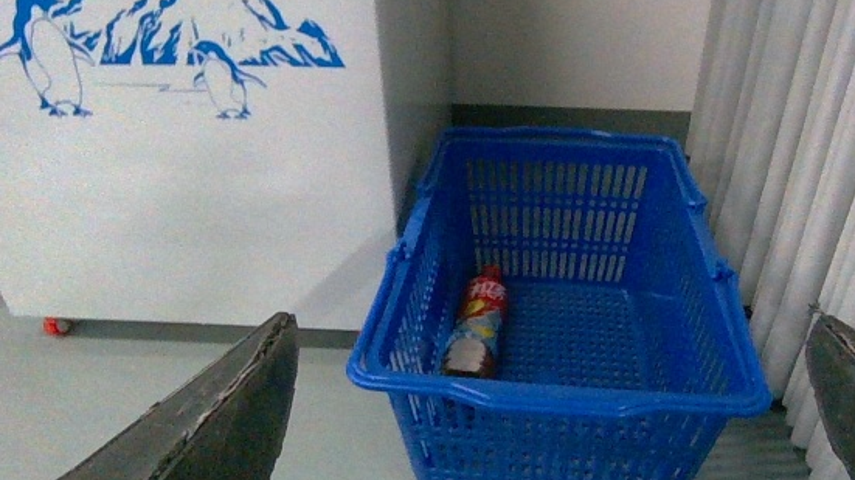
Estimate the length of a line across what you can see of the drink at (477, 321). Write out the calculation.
Real span ≈ 5.5 cm
Opposite edges: (460, 316), (499, 329)
Span in the image = √((499 − 460)² + (329 − 316)²) = 41 px
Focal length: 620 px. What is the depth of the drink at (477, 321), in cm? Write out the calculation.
Distance from the camera = focal length × real span / span in the image = 620 × 5.5 / 41 = 83.2 cm
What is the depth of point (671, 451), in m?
0.544
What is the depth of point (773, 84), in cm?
74.7
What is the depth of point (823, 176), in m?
0.608
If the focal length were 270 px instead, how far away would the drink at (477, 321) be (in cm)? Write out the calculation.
Distance from the camera = focal length × real span / span in the image = 270 × 5.5 / 41 = 36.2 cm
